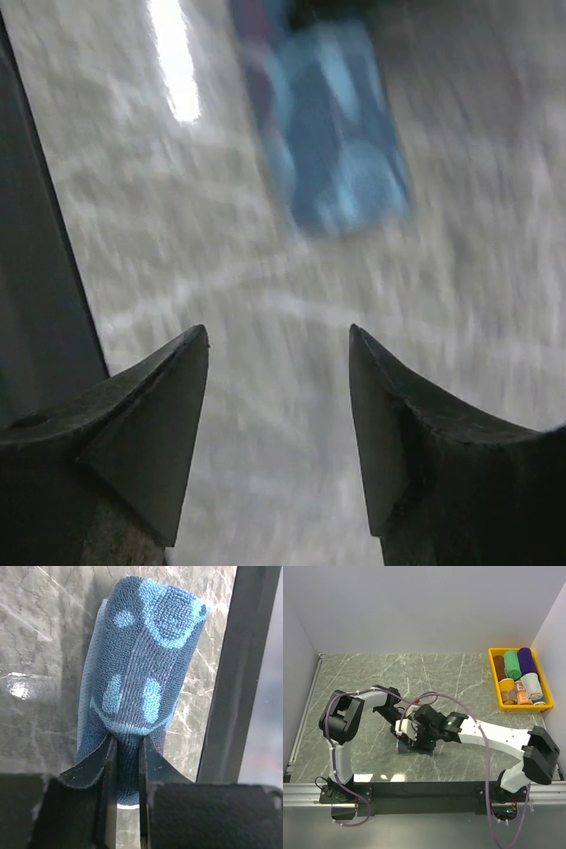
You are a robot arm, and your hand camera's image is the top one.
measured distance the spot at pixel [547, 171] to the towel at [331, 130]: 5.2 inches
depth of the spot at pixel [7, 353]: 11.1 inches
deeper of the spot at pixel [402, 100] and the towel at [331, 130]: the spot at pixel [402, 100]
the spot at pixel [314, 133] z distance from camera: 7.4 inches
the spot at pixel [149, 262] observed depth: 10.4 inches
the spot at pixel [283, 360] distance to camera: 10.9 inches
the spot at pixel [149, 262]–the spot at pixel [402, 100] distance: 6.4 inches
